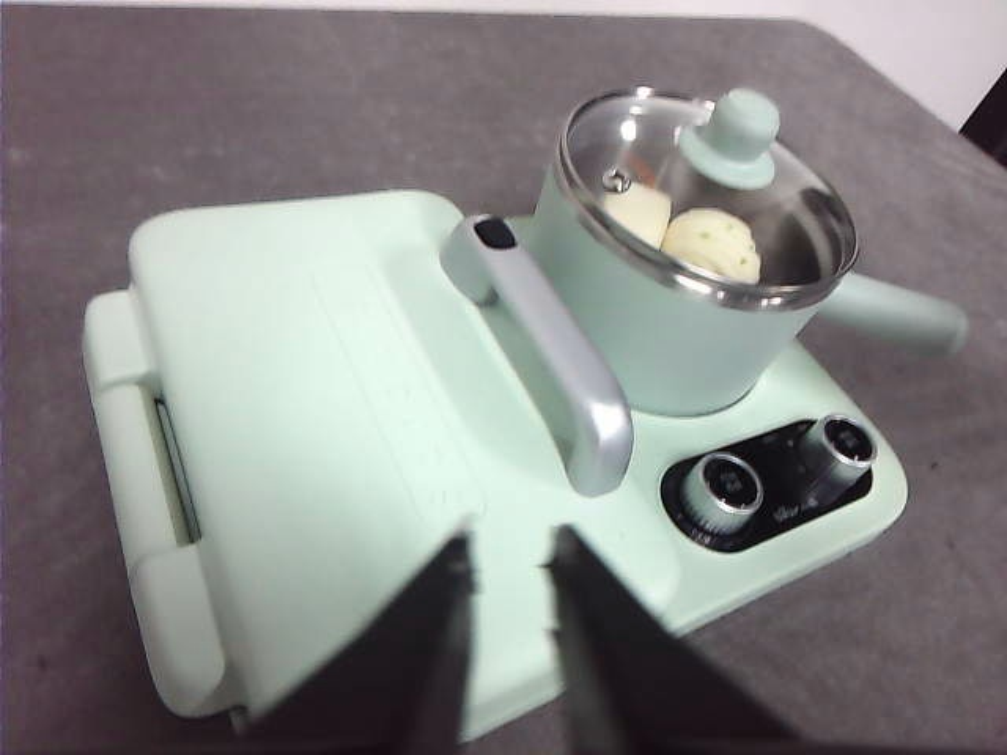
how wide would u say the lid knob at column 726, row 148 is
Use inches. Tell me briefly.
Answer: In reality, the lid knob at column 726, row 148 is 1.7 inches wide.
